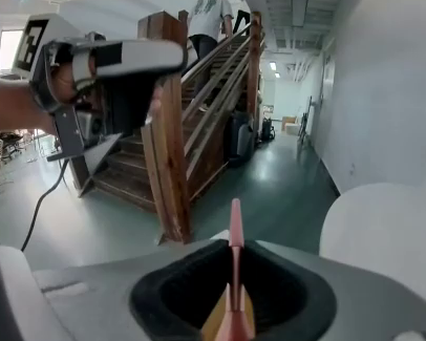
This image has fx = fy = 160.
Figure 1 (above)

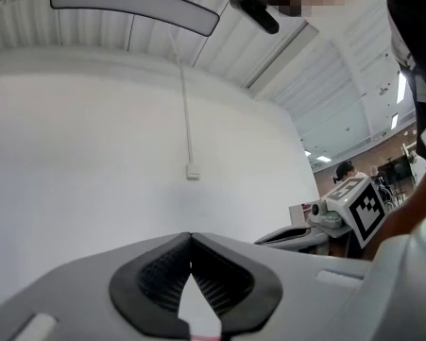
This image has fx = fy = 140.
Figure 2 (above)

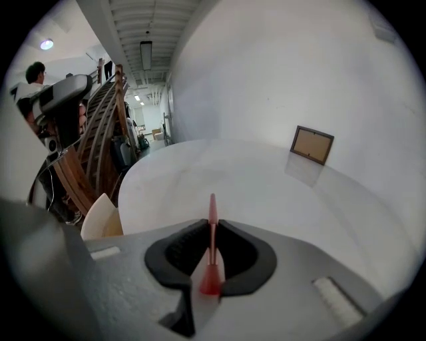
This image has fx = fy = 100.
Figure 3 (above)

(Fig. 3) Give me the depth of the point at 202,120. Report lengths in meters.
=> 1.12
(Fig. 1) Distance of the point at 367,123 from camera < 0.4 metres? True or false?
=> false
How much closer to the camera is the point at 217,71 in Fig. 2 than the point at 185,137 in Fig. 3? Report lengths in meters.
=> 0.39
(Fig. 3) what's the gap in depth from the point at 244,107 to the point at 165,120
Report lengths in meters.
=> 3.19
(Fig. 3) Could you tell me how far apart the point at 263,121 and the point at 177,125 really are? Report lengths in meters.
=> 2.55
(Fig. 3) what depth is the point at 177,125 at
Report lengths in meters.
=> 2.51
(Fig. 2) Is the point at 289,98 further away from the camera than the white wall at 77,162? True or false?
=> true
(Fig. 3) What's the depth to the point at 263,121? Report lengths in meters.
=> 0.48
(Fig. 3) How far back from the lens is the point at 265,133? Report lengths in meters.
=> 0.50
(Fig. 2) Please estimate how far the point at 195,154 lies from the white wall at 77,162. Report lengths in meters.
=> 0.78
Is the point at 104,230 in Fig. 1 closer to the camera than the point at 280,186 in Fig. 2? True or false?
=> true
